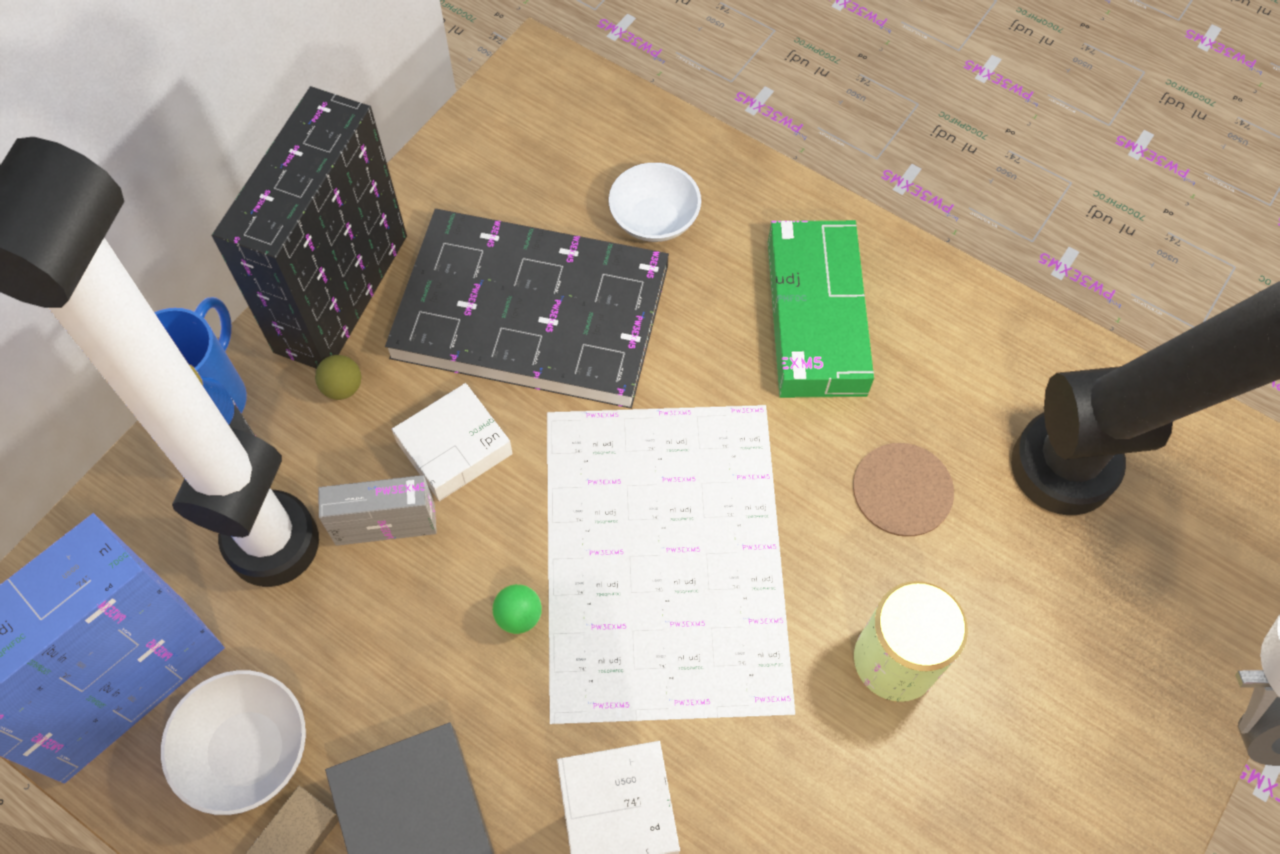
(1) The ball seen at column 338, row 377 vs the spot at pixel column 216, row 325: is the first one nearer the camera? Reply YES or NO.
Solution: YES
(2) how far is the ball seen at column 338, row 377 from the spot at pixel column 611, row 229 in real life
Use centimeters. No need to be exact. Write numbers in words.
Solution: thirty-two centimetres
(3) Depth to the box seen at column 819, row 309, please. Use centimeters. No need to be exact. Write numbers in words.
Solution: one hundred nineteen centimetres
